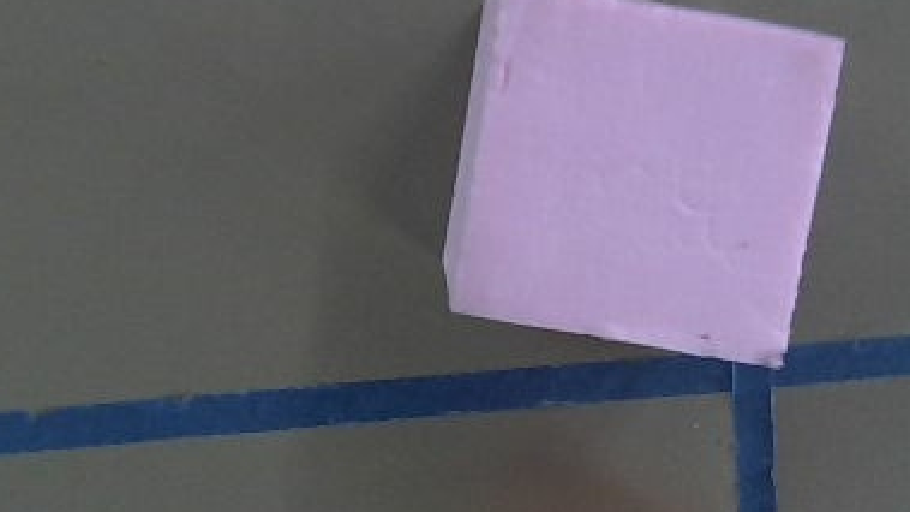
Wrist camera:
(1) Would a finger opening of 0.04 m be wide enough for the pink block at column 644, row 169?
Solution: No.
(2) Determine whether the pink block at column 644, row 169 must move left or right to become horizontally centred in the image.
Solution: Left.
